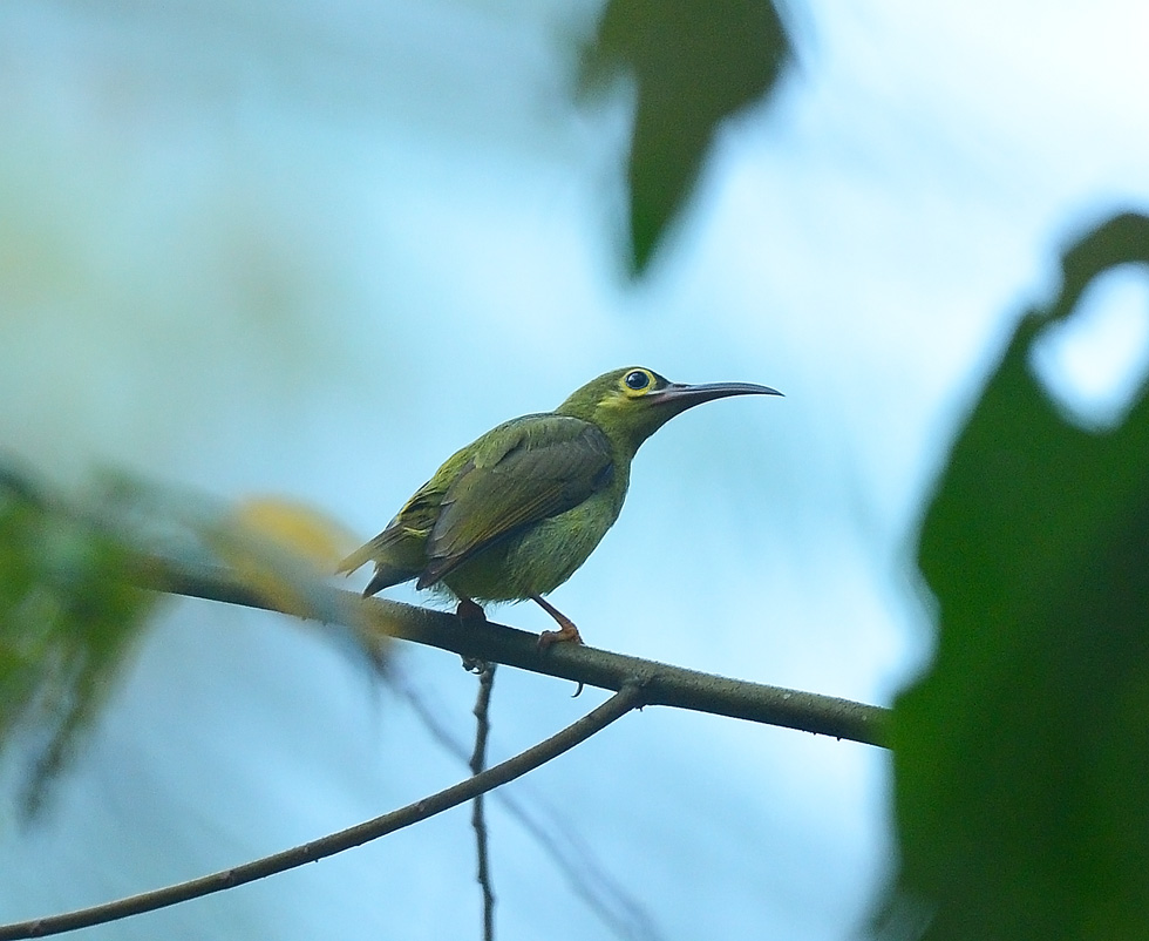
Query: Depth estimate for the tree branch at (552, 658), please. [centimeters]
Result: About 56.6 centimeters.
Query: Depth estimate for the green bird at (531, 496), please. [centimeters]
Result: About 67.9 centimeters.
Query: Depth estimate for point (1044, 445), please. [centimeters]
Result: About 29.5 centimeters.
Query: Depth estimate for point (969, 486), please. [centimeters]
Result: About 29.6 centimeters.
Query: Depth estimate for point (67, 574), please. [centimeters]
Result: About 37.7 centimeters.
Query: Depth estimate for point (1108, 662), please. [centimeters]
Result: About 29.3 centimeters.
